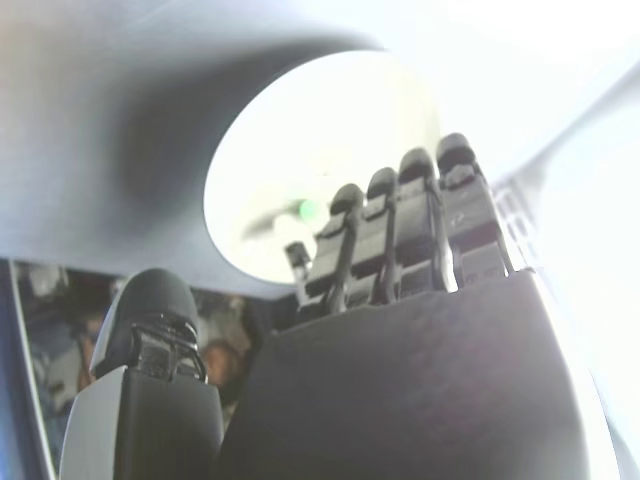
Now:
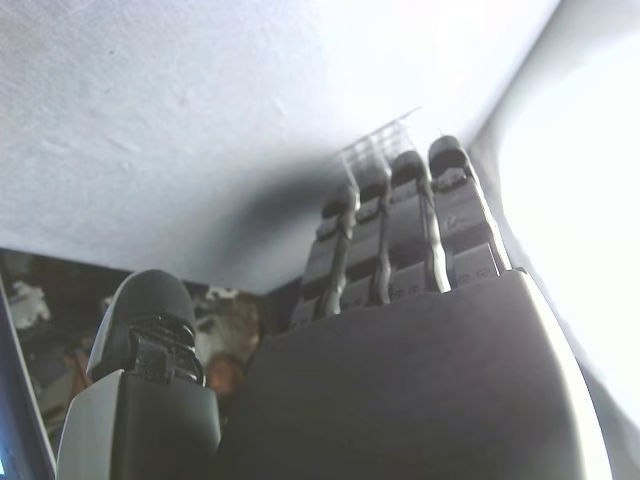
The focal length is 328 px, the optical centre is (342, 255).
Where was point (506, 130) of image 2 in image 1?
[559, 166]
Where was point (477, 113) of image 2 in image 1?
[533, 146]
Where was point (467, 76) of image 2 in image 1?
[536, 111]
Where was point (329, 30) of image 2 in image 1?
[412, 61]
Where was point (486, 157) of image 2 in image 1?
[531, 189]
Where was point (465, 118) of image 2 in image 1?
[520, 150]
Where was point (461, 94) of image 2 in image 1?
[524, 128]
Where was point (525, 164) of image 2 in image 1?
[575, 204]
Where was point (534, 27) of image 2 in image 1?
[619, 67]
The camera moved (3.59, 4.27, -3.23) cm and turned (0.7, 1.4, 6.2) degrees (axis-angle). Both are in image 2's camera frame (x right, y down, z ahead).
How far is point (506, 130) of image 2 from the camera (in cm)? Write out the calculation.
In image 1: (559, 166)
Lens distortion: small
With the camera's turn undone = (559, 166) rotated by (-0.7, -1.4, -6.2) degrees = (537, 150)
Shift in x = 537 − 506 = 31 px
Pixels from centre = 537 − 342 = 195 px
Depth = (focal length × move right − pixels from centre × move ahead) ÷ shift = (328 × 3.59 − 195 × (-3.23)) ÷ 31 = (1177.52 − (-629.85)) ÷ 31 = 1807.37 ÷ 31 = 58.3 cm
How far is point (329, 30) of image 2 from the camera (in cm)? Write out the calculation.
In image 1: (412, 61)
Lens distortion: small
With the camera's turn undone = (412, 61) rotated by (-0.7, -1.4, -6.2) degrees = (382, 61)
Shift in x = 382 − 329 = 53 px
Pixels from centre = 382 − 342 = 40 px
Depth = (focal length × move right − pixels from centre × move ahead) ÷ shift = (328 × 3.59 − 40 × (-3.23)) ÷ 53 = (1177.52 − (-129.2)) ÷ 53 = 1306.72 ÷ 53 = 24.7 cm
